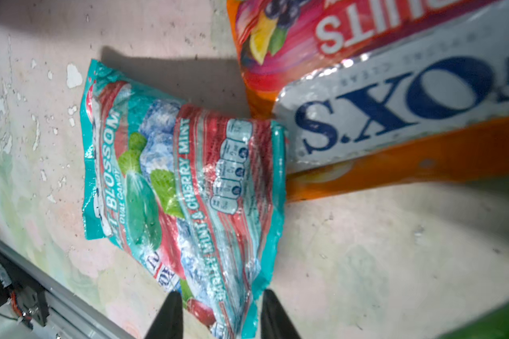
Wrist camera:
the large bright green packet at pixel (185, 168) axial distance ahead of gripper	0.043 metres.
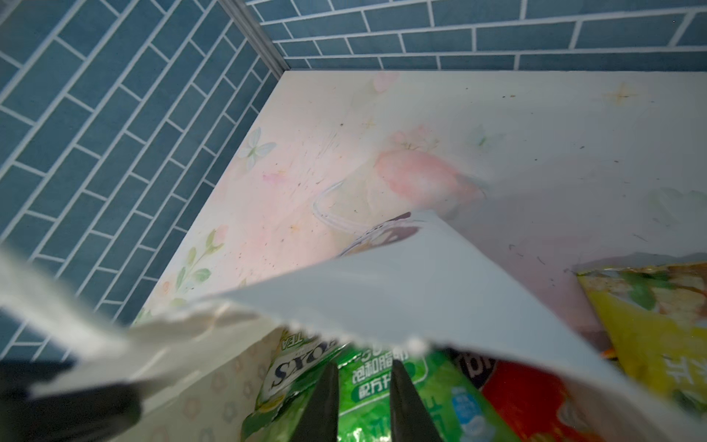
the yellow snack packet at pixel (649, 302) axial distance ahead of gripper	0.092 metres.
